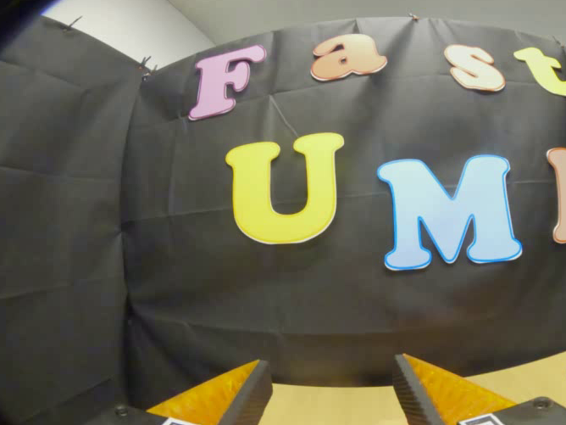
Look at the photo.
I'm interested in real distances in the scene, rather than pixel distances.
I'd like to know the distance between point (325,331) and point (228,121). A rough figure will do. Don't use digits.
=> eighty-three centimetres
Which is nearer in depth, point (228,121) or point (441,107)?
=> point (441,107)
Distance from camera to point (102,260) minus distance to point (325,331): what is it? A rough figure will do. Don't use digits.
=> eighteen centimetres
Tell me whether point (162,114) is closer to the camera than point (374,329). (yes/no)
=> no
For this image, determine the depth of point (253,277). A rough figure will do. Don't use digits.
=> seventy-six centimetres
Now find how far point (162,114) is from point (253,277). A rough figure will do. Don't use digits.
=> eighty-six centimetres
